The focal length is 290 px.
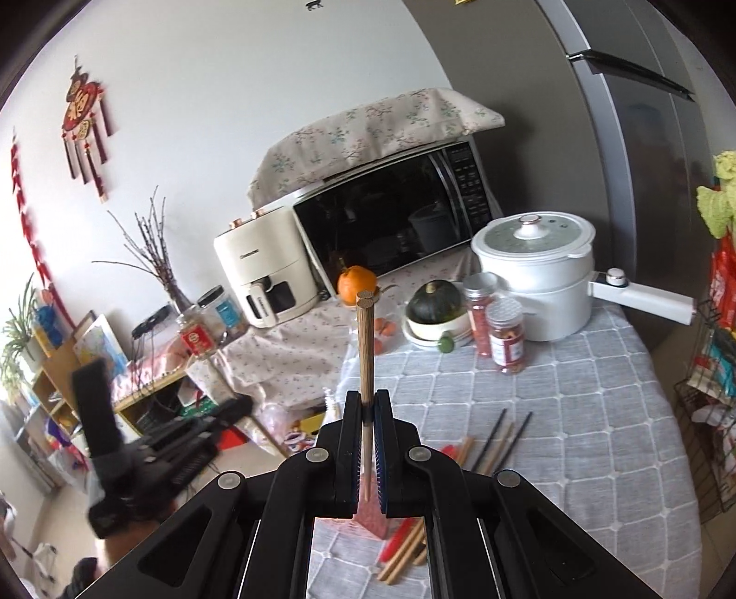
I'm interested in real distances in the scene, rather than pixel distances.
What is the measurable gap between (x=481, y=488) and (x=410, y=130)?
638 millimetres

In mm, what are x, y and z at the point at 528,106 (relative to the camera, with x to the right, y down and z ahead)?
(384, -481, 498)

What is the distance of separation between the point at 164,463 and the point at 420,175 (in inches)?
25.87

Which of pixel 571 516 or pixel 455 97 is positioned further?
pixel 455 97

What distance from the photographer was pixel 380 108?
514 mm

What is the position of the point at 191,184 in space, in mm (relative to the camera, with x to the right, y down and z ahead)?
(-604, -412, 795)

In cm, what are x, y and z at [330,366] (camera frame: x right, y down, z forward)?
(-10.8, 18.8, 79.2)

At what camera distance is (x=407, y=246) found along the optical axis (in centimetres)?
66.9

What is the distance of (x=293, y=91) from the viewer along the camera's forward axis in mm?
740

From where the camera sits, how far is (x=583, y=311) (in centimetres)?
39.5

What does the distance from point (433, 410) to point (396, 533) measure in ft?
0.684

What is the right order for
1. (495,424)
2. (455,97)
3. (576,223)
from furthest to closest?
1. (455,97)
2. (576,223)
3. (495,424)

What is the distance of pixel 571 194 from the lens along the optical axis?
523mm

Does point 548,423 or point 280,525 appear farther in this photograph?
point 548,423

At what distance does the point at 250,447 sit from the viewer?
924 millimetres

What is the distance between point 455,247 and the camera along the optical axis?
71.1 cm

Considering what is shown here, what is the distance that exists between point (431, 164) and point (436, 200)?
8.6 cm

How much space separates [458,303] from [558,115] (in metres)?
0.496

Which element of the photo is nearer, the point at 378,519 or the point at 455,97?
the point at 378,519

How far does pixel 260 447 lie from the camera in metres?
0.911

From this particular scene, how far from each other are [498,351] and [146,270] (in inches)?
44.75

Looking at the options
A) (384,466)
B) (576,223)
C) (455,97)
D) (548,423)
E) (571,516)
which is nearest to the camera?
(384,466)

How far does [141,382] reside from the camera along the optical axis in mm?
772
